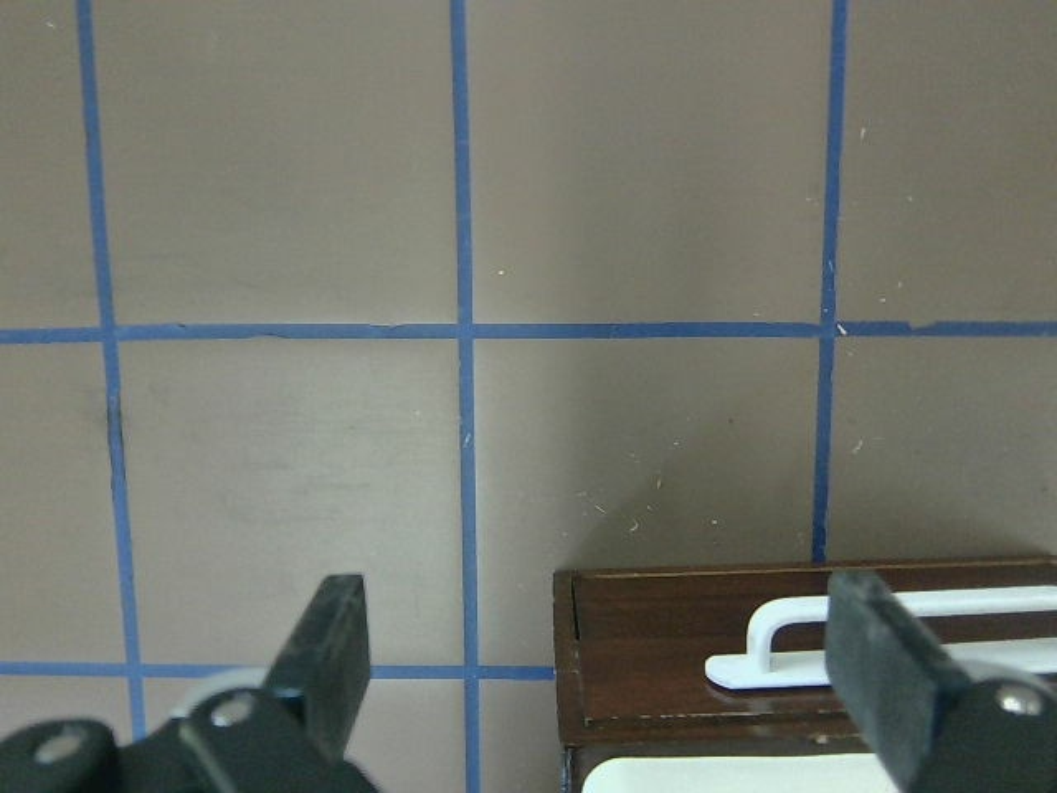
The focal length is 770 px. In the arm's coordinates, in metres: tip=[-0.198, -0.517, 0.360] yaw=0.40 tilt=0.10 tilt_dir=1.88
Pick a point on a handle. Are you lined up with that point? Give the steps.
Handle: at (762, 668)
Going straight down, the gripper lands at: (566, 395)
Gap right in the picture ≈ 0.087 m
Gap up in the picture ≈ -0.111 m
Picture right, in the arm's axes = (cos(yaw), sin(yaw)) = (cos(0.40), sin(0.40)) = (0.921, 0.389)
Picture up, in the arm's axes = (-sin(yaw), cos(yaw)) = (-0.389, 0.921)
Move = gap right × picture right + gap up × picture up = 0.087 × (0.921, 0.389) + (-0.111) × (-0.389, 0.921) = (0.123, -0.068) m
New position = tip + move = (-0.198, -0.517) + (0.123, -0.068) = (-0.075, -0.585) m
Length of the move = √(0.123² + (-0.068)²) = 0.141 m
Lined up (within 0.02 m)? 0.141 ≥ 0.02, so no
